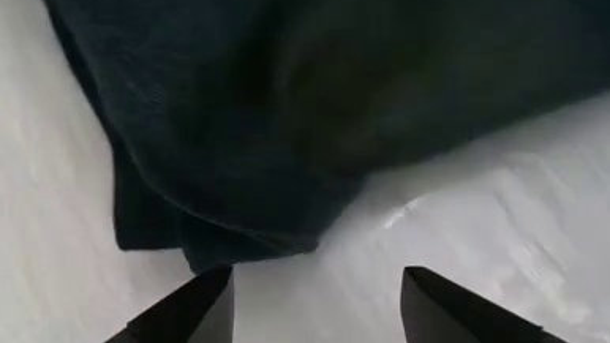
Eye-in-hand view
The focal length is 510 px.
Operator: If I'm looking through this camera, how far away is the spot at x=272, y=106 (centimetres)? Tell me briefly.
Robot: 18 cm from the camera.
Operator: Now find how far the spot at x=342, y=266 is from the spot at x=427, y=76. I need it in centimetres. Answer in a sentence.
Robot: I'd say 7 cm.
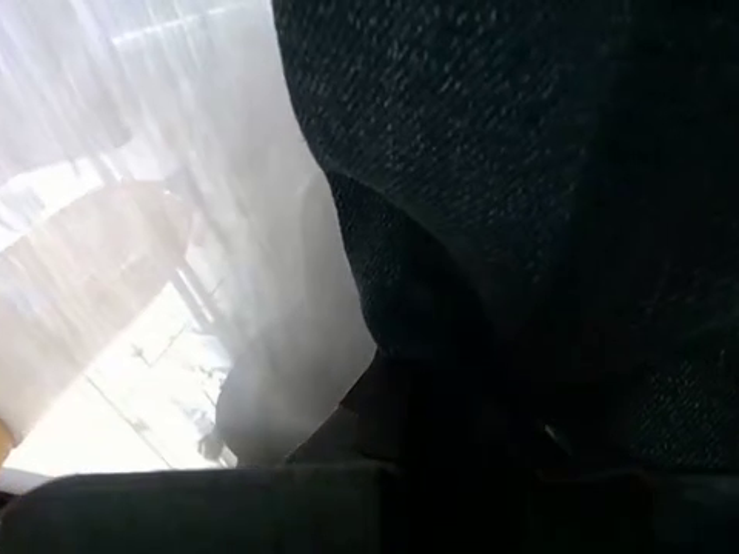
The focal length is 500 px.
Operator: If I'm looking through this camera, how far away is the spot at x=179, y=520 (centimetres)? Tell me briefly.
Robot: 4 cm from the camera.
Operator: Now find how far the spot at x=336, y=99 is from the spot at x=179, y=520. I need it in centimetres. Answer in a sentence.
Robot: I'd say 7 cm.
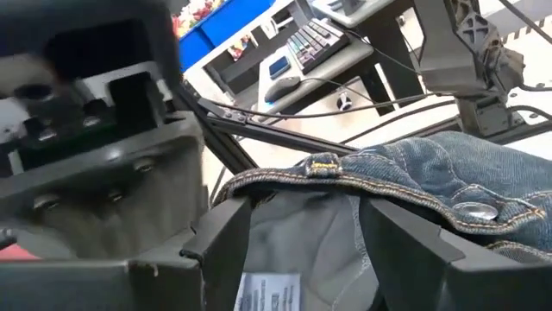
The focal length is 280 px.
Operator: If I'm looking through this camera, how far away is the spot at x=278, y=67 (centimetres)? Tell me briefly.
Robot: 95 cm from the camera.
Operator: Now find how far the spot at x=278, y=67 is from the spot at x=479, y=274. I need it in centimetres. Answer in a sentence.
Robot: I'd say 95 cm.
